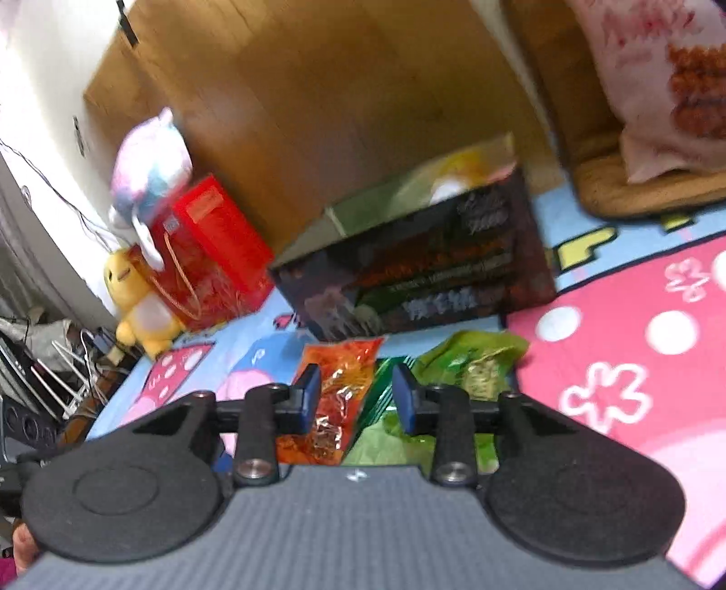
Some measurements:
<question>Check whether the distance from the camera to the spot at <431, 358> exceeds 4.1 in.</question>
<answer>Yes.</answer>
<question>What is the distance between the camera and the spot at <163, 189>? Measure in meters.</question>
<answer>0.396 m.</answer>
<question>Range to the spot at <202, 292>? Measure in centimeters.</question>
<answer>48.3 cm.</answer>
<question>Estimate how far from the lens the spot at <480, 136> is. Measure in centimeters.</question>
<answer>31.5 cm.</answer>
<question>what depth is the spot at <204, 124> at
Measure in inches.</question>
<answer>16.3 in.</answer>
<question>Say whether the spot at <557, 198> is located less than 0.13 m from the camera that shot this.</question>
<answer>No.</answer>
